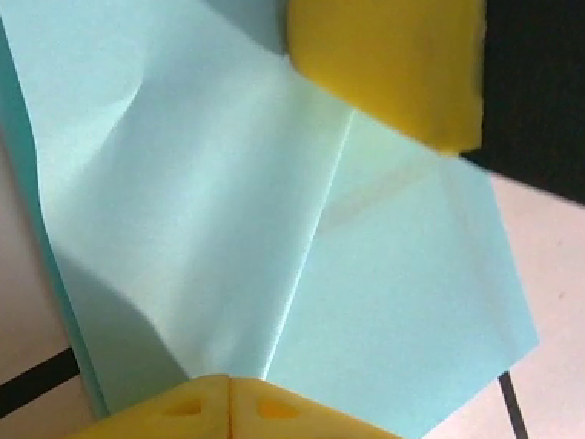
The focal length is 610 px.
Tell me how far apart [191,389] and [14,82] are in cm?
4.9

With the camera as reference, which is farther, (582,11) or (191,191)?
(191,191)

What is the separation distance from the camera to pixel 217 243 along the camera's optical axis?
3.80 inches

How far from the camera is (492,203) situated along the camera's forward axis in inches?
5.58

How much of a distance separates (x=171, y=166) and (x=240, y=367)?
0.034 metres

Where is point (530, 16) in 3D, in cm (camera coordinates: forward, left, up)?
(7.3, -2.8, 2.4)

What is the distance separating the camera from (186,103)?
9.3 centimetres

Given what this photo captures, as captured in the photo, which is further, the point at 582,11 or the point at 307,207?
the point at 307,207

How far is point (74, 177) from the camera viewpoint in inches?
3.23

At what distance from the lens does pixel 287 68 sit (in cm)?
10.6

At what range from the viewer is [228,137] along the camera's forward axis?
0.098 m

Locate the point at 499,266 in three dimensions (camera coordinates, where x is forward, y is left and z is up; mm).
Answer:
(143, -46, -10)

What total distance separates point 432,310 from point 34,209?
3.25 inches

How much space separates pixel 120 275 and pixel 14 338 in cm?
1.7

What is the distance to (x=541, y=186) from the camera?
81 millimetres

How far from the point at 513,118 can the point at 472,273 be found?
0.064 meters

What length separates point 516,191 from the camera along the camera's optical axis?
0.484 ft

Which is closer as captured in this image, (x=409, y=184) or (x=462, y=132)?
(x=462, y=132)

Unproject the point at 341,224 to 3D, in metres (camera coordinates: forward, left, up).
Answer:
(0.113, -0.009, -0.001)

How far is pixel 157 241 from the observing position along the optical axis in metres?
0.090

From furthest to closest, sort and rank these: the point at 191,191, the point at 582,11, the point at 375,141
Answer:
1. the point at 375,141
2. the point at 191,191
3. the point at 582,11

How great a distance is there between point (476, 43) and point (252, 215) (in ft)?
0.142

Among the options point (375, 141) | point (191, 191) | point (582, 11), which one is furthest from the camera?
point (375, 141)
